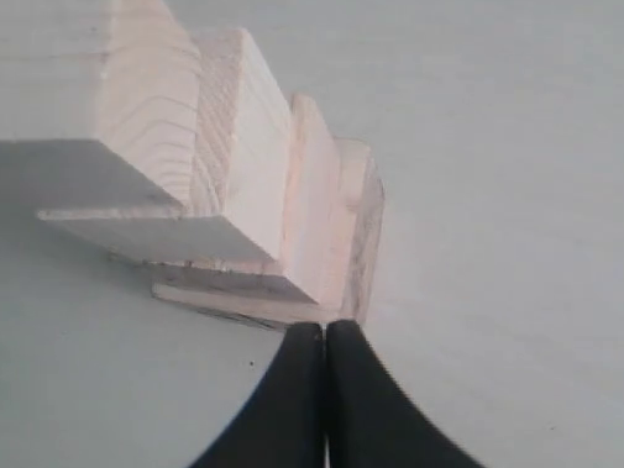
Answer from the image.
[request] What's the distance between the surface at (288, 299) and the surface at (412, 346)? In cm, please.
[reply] 10.0 cm or so.
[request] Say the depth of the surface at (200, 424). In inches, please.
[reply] Depth: 12.4 in.
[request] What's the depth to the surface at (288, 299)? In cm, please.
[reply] Around 23.0 cm.
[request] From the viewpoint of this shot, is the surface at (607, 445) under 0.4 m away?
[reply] yes
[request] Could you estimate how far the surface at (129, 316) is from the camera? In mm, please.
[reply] Estimated at 336 mm.
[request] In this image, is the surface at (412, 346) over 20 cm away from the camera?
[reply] yes
